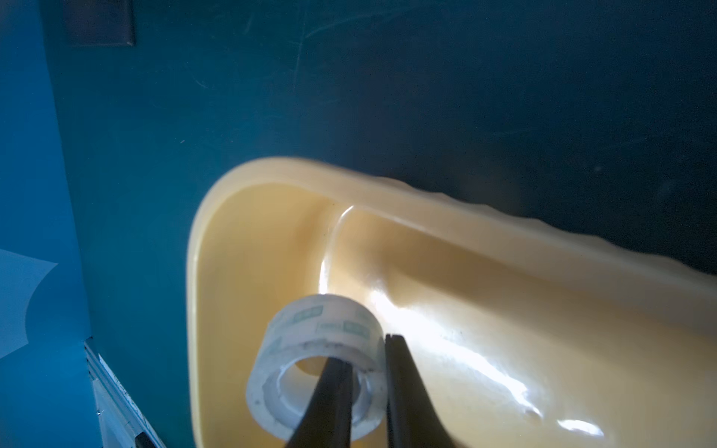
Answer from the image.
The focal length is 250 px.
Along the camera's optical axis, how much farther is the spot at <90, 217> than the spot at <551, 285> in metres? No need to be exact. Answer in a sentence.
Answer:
That's about 0.24 metres.
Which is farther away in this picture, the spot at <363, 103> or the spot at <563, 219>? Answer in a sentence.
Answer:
The spot at <363, 103> is deeper.
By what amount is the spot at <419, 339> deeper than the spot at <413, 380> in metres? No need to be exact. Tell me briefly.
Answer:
By about 0.05 metres.
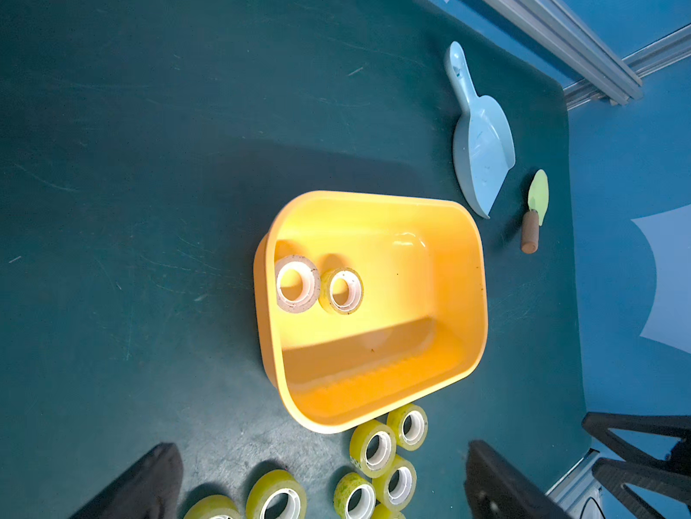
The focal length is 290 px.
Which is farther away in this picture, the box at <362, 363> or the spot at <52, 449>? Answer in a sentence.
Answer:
The box at <362, 363> is deeper.
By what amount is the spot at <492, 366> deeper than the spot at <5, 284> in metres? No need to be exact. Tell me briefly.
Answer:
By about 0.28 metres.
